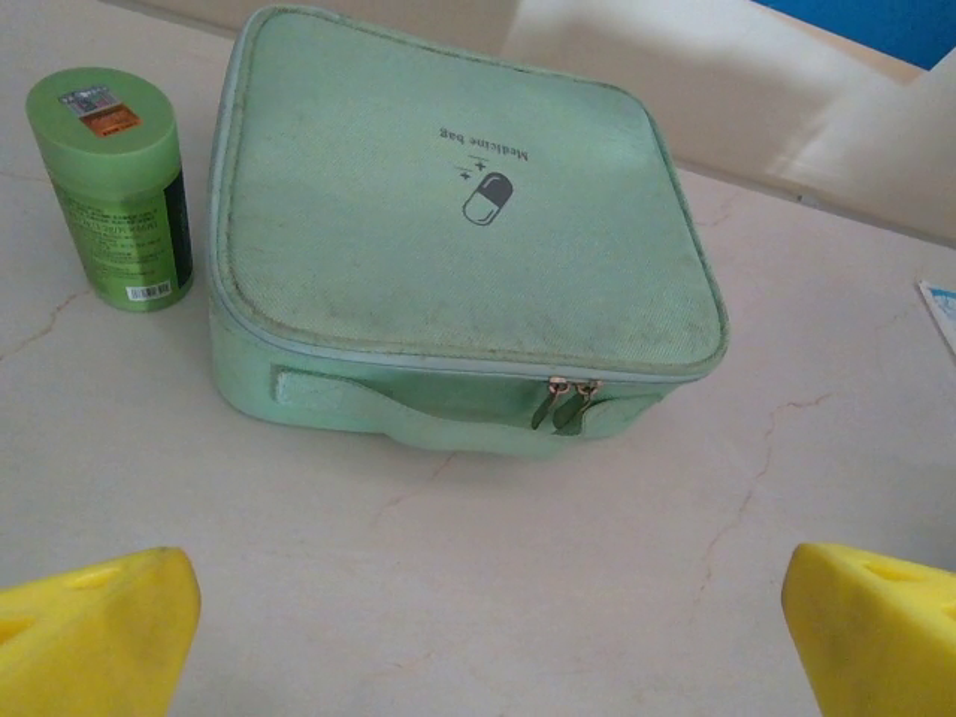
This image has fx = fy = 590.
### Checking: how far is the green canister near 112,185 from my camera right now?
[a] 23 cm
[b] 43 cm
[a]

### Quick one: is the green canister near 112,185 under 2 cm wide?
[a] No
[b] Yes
[a]

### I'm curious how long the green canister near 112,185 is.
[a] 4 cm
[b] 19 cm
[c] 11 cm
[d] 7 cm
[c]

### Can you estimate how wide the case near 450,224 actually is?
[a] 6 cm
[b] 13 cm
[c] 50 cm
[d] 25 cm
[d]

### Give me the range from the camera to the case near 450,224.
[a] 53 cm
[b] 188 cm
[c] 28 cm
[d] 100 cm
[c]

